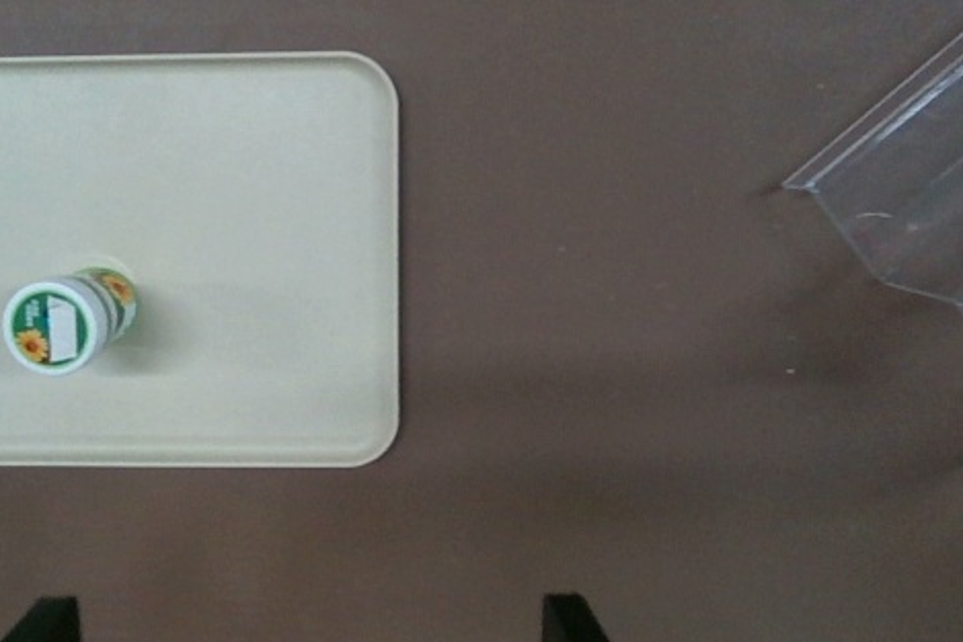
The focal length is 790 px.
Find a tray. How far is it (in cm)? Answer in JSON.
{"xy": [274, 165], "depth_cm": 50.5}
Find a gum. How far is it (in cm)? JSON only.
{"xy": [64, 321], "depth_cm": 44.2}
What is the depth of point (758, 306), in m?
0.519
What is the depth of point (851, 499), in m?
0.543
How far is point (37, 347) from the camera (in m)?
0.445
